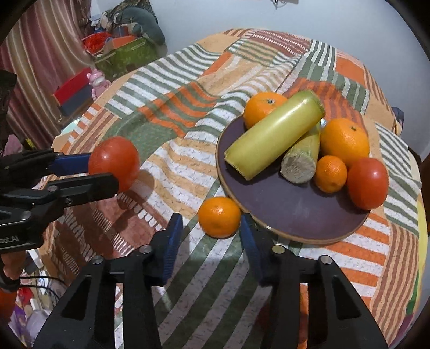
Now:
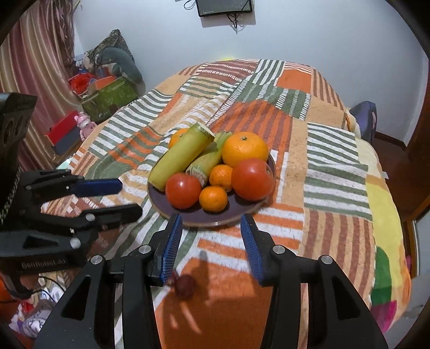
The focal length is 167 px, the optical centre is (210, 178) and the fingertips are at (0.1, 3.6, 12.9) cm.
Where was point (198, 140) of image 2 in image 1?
[313, 115]
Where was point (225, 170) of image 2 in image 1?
[339, 164]
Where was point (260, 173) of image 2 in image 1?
[383, 179]
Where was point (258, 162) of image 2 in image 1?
[379, 164]
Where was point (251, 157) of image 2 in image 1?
[362, 154]
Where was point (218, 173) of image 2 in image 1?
[334, 167]
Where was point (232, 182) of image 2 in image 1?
[346, 183]
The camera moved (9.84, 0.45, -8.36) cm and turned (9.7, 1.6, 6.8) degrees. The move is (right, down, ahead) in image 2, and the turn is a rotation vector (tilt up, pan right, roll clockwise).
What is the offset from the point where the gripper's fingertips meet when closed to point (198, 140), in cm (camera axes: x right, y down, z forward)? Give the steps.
In image 1: (313, 115)
Lens distortion: too large to triangulate
Depth ≈ 21.7 cm
Right of the camera = (x - centre x) · depth / focal length = (198 - 210) · 21.7 / 167 = -1.6 cm
Down from the camera = (y - centre y) · depth / focal length = (140 - 178) · 21.7 / 167 = -4.9 cm
Offset = (right, down, depth) - fingertips = (-1.6, -4.9, 21.7) - (0.1, 3.6, 12.9) = (-1.7, -8.5, 8.8) cm
If I closed now, would that point be between the fingertips? no
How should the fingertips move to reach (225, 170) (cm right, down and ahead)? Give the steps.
In image 1: (339, 164)
Lens distortion: too large to triangulate
Depth ≈ 20.9 cm
Right of the camera = (x - centre x) · depth / focal length = (225 - 210) · 20.9 / 167 = 1.9 cm
Down from the camera = (y - centre y) · depth / focal length = (170 - 178) · 20.9 / 167 = -1.0 cm
Offset = (right, down, depth) - fingertips = (1.9, -1.0, 20.9) - (0.1, 3.6, 12.9) = (1.8, -4.6, 8.0) cm
If I closed now, would that point be between the fingertips? no
